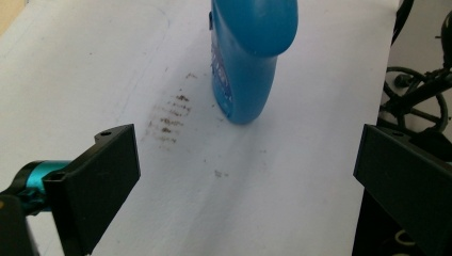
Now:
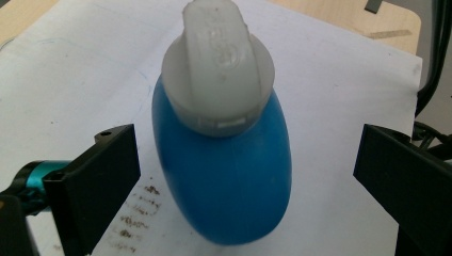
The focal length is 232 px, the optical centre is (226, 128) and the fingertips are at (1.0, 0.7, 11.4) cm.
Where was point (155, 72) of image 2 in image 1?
[173, 8]
